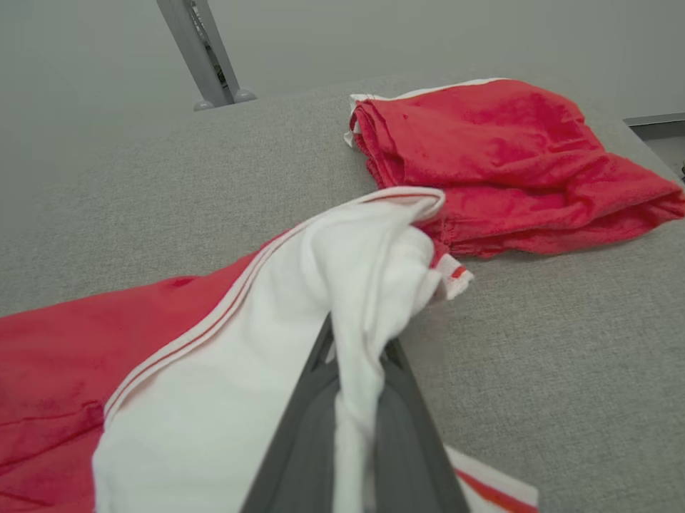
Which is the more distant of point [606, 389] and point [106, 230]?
point [106, 230]
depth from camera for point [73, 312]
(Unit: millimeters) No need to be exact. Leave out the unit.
191
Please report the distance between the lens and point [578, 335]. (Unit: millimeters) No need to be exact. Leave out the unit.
164
